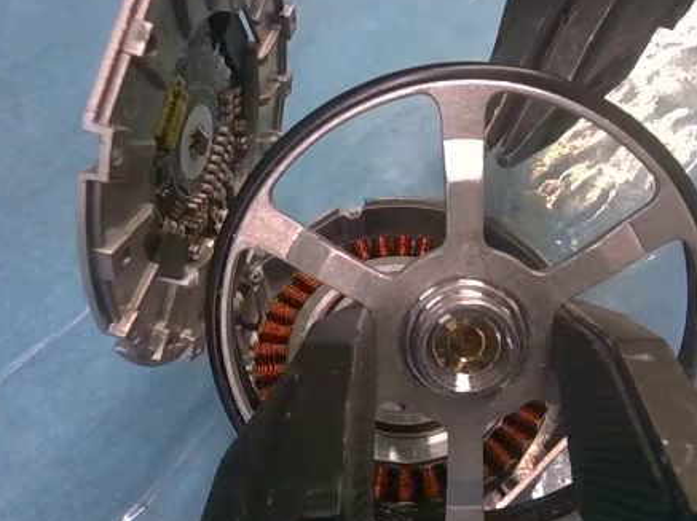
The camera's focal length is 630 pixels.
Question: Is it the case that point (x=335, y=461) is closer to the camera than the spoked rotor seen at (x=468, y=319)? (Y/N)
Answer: Y

